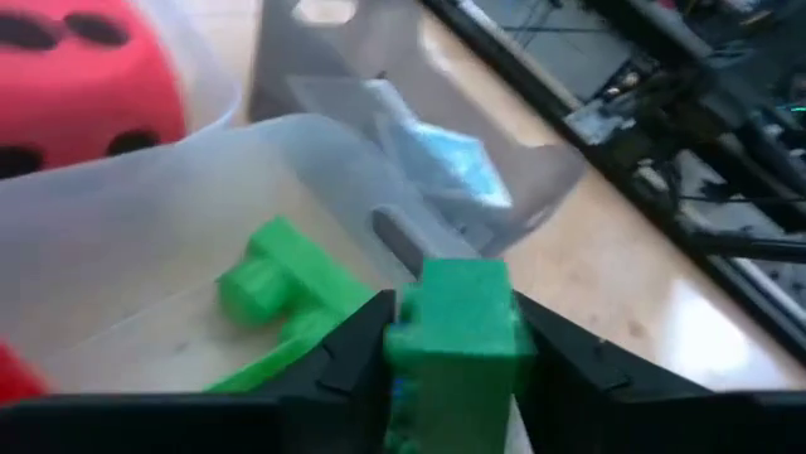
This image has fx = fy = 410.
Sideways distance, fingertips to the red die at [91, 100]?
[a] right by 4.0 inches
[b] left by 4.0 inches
[b] left by 4.0 inches

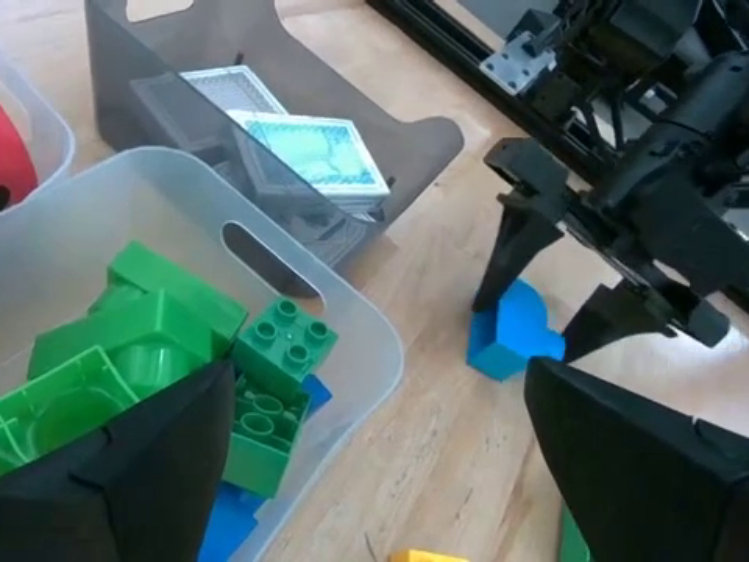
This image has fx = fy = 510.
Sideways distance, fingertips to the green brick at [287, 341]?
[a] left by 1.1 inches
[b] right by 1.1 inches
[a] left by 1.1 inches

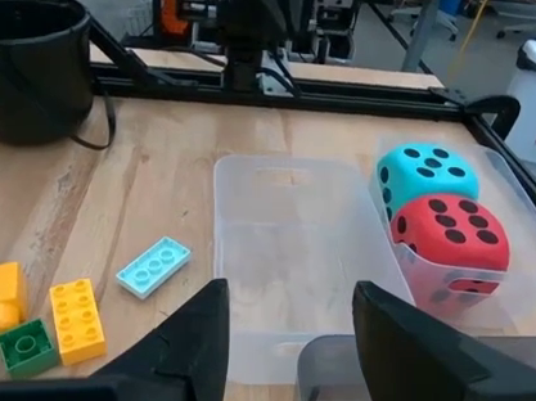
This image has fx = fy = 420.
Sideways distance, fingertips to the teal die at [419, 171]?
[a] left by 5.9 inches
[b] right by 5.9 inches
[b] right by 5.9 inches

